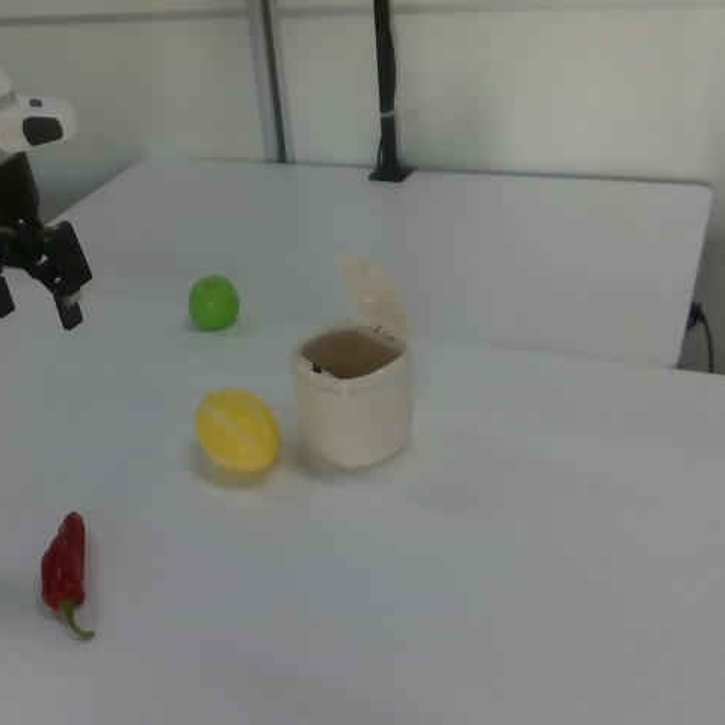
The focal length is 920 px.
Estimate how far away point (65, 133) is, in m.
0.784
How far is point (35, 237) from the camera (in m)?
0.818
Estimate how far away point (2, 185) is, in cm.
78.8
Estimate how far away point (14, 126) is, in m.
0.766
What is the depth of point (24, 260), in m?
0.826
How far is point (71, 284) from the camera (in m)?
0.819
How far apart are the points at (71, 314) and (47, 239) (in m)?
0.083
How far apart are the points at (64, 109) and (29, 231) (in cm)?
11.2
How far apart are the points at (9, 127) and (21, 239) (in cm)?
10.3
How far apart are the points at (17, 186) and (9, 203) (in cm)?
1.6
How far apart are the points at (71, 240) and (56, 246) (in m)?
0.019
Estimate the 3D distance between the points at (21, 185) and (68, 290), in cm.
10.0
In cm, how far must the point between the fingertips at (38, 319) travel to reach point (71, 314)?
5.8
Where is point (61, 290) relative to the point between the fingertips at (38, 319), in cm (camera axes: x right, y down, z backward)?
3.5, -2.3, 5.9
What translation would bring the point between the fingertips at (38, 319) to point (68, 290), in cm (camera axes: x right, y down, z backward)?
4.4, -2.3, 6.7
